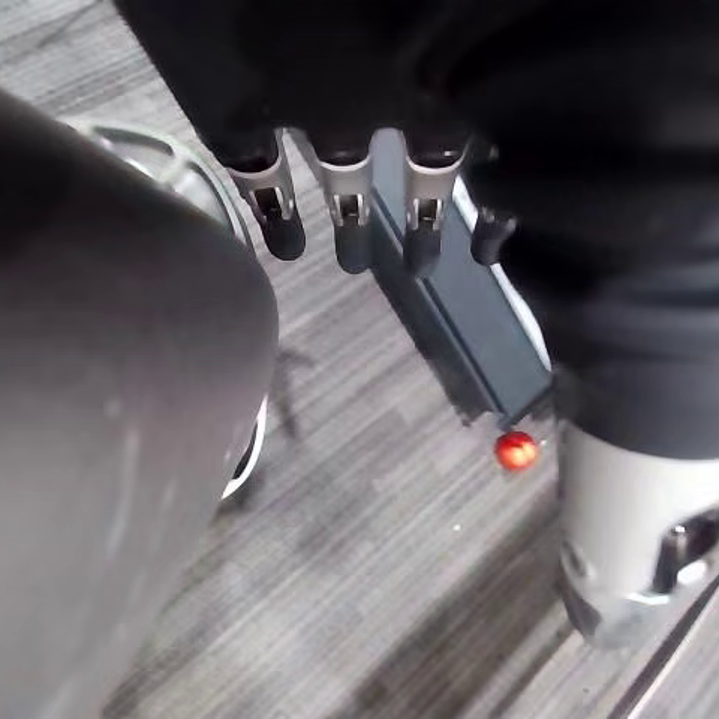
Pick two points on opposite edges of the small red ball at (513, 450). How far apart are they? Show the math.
Actual size ~ 6.1 cm
Edge pixels: (496, 454), (536, 446)
Size in the image = sqrt((536 - 496)**2 + (454 - 446)**2) = 41 px
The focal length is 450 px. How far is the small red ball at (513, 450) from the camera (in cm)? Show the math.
Distance from the camera = focal length * actual size / size in the image = 450 * 6.1 / 41 = 67.0 cm
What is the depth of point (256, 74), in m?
0.078
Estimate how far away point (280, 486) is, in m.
0.625
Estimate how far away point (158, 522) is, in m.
0.090
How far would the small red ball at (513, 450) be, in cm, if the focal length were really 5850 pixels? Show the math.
Distance from the camera = focal length * actual size / size in the image = 5850 * 6.1 / 41 = 870.4 cm
